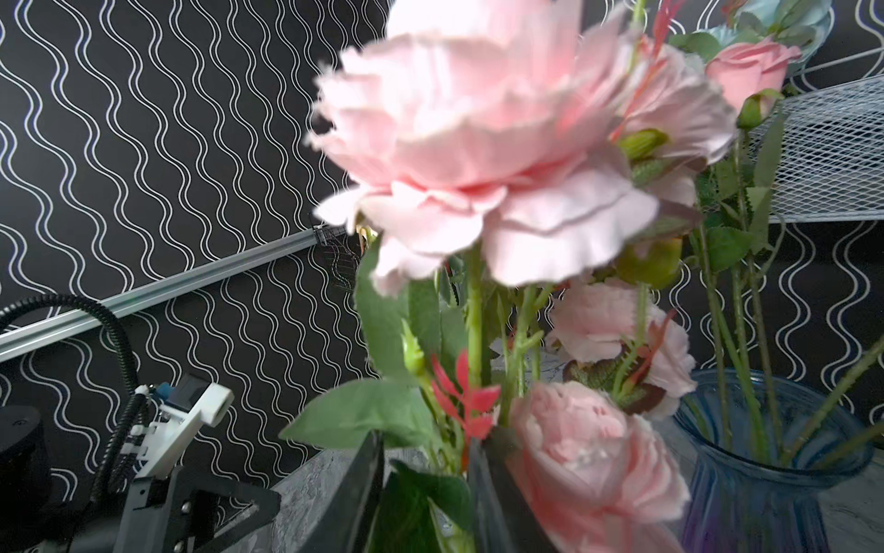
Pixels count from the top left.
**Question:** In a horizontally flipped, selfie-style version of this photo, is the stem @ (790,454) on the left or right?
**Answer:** left

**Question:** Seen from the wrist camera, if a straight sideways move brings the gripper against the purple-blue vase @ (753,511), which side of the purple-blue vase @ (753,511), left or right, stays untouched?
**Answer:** right

